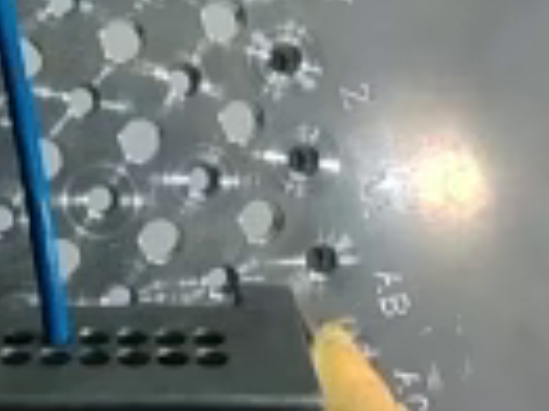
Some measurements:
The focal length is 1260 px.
So how far away from us is pixel (x=123, y=161) in this picture?
1: 0.360 meters 2: 0.242 meters
2: 0.242 meters

Find the real distance, not the image one, between pixel (x=496, y=312) and pixel (x=521, y=241). (Unit: m)
0.015 meters.

What's the depth of pixel (x=111, y=182) in this frame?
1: 0.462 meters 2: 0.127 meters 3: 0.067 meters 4: 0.242 meters
4: 0.242 meters

